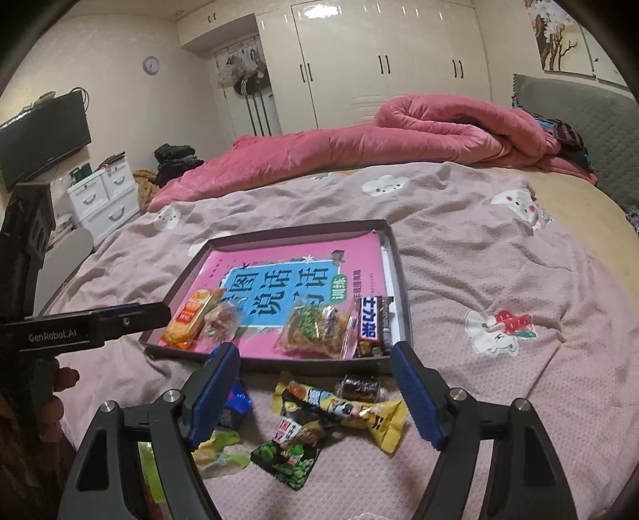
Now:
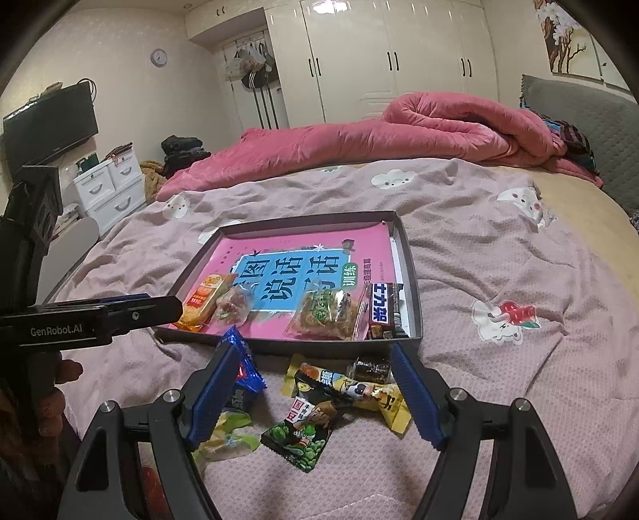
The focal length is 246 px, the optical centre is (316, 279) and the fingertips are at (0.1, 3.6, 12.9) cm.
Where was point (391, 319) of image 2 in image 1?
[380, 335]
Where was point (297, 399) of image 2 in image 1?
[284, 420]
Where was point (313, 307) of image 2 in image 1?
[300, 324]
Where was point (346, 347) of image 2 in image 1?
[333, 365]
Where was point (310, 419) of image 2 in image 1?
[298, 439]
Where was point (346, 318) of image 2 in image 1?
[334, 335]
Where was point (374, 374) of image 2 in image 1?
[363, 392]
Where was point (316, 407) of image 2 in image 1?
[304, 427]
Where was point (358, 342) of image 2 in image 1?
[346, 360]
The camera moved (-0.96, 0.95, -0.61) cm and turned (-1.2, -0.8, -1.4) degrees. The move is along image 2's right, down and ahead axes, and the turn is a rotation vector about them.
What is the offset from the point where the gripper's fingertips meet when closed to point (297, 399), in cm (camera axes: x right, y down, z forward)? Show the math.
Match in image 1: (284, 420)
Lens distortion: too large to triangulate
Depth ≈ 16.6 cm
Right of the camera ≈ -1.4 cm
Down from the camera ≈ 8.8 cm
Offset = (right, down, depth) - fingertips = (-1.4, 8.8, 16.6) - (0.1, 3.6, 12.9) = (-1.5, 5.2, 3.7) cm
Between the fingers? no
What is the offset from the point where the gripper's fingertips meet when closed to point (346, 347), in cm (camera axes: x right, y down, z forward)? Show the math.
Match in image 1: (333, 365)
Lens distortion: too large to triangulate
Depth ≈ 19.7 cm
Right of the camera ≈ 2.4 cm
Down from the camera ≈ 5.6 cm
Offset = (right, down, depth) - fingertips = (2.4, 5.6, 19.7) - (0.1, 3.6, 12.9) = (2.3, 2.0, 6.8) cm
Between the fingers? no
